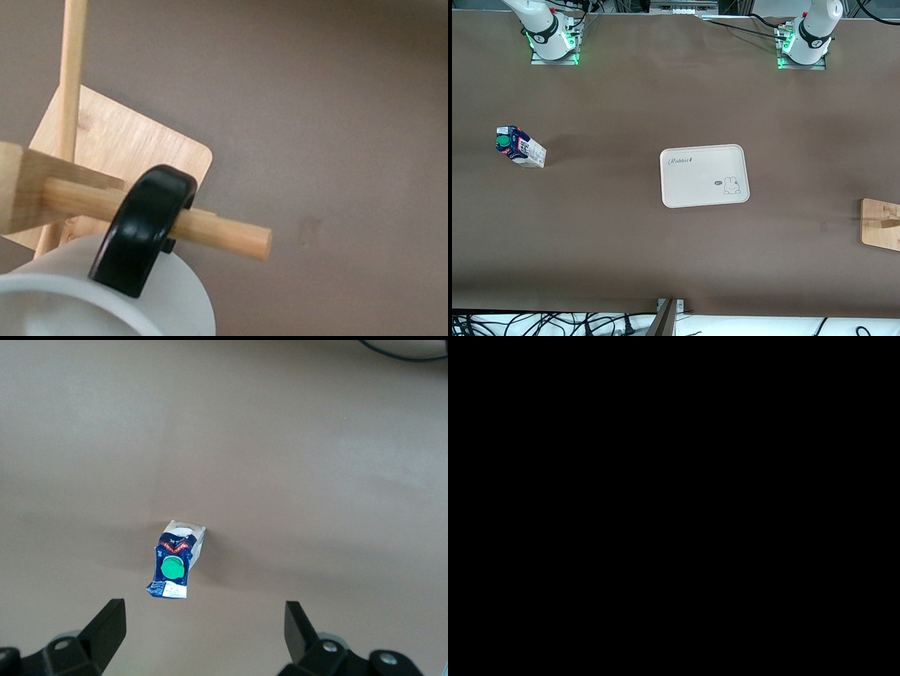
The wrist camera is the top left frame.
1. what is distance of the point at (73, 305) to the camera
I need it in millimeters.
200 millimeters
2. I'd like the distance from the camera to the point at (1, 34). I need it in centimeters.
45.5 centimeters
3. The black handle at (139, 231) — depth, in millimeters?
127 millimeters
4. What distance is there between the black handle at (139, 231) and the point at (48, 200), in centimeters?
4.6 centimeters
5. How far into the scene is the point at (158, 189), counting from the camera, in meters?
0.134 meters
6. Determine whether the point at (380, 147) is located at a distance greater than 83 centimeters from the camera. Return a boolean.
false
